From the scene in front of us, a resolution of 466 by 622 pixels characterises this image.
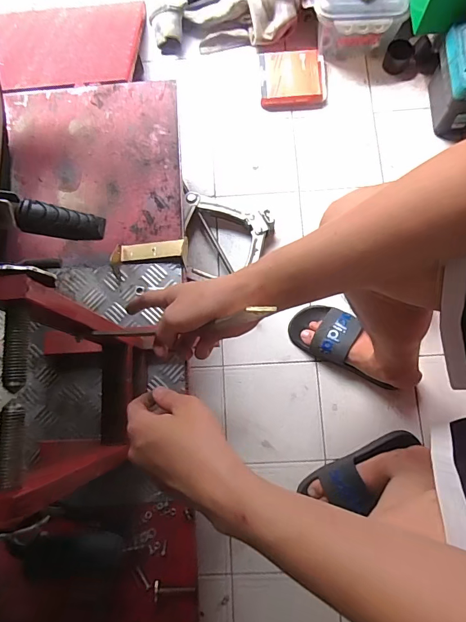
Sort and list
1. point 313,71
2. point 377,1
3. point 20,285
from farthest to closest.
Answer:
point 313,71 > point 377,1 > point 20,285

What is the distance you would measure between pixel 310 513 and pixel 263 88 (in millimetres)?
931

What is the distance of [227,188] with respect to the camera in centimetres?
90.6

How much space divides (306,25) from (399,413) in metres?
0.907

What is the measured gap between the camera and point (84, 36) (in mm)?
894

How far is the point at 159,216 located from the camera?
71.0 cm

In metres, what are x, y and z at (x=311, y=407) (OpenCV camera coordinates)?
(0.161, 0.198, 0.796)

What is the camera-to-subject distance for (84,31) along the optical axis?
911 mm

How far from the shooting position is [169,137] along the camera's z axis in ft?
2.433

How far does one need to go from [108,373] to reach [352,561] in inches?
17.29

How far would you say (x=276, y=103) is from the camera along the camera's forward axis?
36.40 inches

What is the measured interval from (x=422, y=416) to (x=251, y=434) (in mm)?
341

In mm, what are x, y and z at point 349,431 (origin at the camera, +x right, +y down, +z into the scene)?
(234, 243, 782)

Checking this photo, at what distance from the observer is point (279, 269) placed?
33.1 cm

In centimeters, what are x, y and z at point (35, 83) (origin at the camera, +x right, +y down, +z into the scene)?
(-40.1, -46.0, 78.6)

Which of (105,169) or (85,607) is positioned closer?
(85,607)

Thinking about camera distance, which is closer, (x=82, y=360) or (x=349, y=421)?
(x=82, y=360)

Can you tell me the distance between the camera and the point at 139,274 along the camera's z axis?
2.245 feet

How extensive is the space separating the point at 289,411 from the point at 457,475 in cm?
45.0

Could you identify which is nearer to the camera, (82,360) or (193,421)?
(193,421)

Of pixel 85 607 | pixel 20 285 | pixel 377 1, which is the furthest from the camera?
pixel 377 1

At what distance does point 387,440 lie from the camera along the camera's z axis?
2.493 feet

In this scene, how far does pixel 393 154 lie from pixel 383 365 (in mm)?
535
